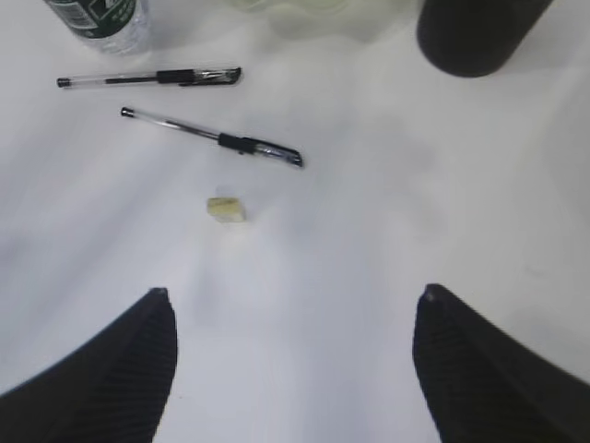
Prompt: Which is at less depth: the eraser at (226, 209) or pixel (472, 374)?
Response: Pixel (472, 374).

Prompt: What's the depth to pixel (495, 197)?
Response: 34.2 cm.

Prompt: what depth is pixel (360, 77) at
Response: 37.2 cm.

